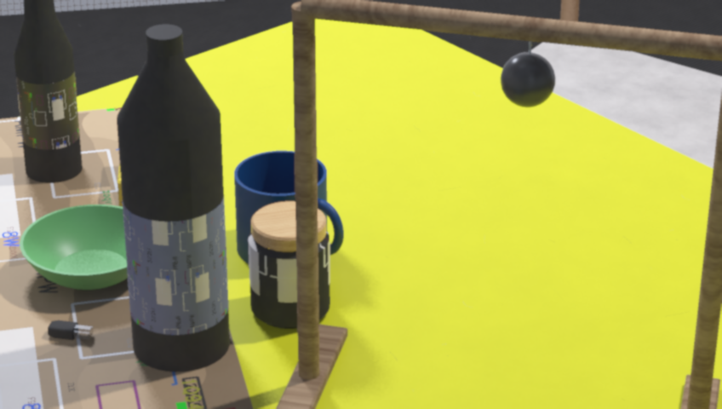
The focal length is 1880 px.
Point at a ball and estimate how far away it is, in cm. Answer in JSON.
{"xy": [528, 79], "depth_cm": 143.1}
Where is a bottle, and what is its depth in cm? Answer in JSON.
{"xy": [174, 211], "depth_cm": 158.4}
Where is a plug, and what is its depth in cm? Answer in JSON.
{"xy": [69, 330], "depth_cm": 170.3}
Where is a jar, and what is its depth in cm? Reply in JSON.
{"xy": [281, 265], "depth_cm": 168.5}
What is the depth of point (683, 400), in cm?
161.3
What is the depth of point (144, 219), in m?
1.594
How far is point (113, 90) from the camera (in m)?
2.149
